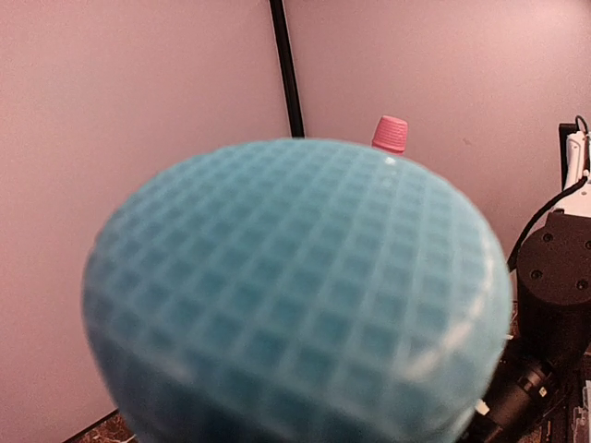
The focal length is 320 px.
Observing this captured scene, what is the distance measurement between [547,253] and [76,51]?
69.7 centimetres

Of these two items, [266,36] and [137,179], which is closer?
[137,179]

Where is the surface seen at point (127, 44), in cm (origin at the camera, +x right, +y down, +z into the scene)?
(-32.5, -36.2, 51.7)

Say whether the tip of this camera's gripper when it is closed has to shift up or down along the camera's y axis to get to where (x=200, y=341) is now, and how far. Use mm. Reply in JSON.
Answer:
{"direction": "up", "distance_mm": 37}

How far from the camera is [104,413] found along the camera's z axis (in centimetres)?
50.9

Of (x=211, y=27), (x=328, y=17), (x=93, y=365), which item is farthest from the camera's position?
(x=328, y=17)

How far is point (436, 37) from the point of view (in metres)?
0.636

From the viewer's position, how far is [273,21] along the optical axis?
2.816 ft

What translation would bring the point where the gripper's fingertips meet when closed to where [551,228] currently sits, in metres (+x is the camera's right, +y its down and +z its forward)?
(0.150, -0.051, 0.046)

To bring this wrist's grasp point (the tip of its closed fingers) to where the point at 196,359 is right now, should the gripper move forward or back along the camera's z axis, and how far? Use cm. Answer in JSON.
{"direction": "back", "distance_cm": 5.1}

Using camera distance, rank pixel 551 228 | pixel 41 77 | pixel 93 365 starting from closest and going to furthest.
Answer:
pixel 551 228
pixel 41 77
pixel 93 365

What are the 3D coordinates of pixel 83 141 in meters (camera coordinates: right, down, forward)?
(-0.372, -0.148, 0.483)

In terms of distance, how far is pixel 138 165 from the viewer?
22.89 inches

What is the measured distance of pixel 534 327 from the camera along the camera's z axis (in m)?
0.132

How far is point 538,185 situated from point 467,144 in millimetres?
211

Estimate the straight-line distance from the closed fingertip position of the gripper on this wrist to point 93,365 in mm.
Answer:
610

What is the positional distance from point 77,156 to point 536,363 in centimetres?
66.6

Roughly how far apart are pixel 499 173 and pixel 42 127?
97.7cm

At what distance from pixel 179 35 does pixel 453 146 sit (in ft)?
2.344

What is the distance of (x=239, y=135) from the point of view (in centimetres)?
79.4

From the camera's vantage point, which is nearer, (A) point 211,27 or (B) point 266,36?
(A) point 211,27

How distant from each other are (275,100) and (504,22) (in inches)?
26.46

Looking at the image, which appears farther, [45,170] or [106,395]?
[106,395]

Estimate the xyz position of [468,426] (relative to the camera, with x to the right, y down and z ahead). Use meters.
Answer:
(0.105, 0.118, 0.137)

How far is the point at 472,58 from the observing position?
1.975 ft

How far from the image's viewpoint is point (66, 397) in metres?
0.450

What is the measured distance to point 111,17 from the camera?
1.551ft
